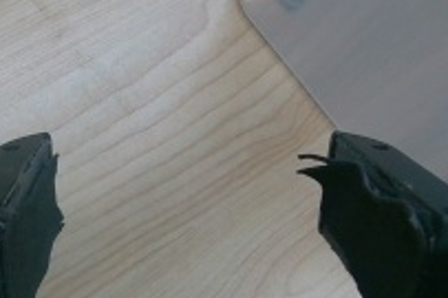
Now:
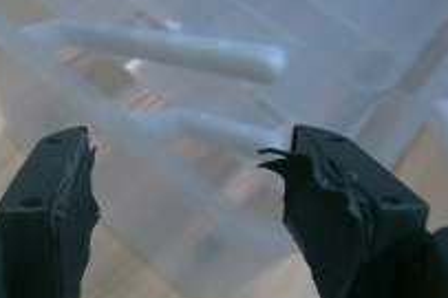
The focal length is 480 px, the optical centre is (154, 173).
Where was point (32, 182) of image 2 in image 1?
on the gripper
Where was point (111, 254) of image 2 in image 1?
hidden
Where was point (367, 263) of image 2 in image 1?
on the gripper
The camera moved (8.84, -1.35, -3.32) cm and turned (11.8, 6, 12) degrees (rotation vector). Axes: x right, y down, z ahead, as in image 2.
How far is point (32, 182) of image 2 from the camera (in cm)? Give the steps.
Match in image 1: it moves with the camera, so can't triangulate
Depth by eye ≈ 8.7 cm
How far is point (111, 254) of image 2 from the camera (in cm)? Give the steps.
Match in image 1: hidden, so can't triangulate
Depth by eye ≈ 25.2 cm
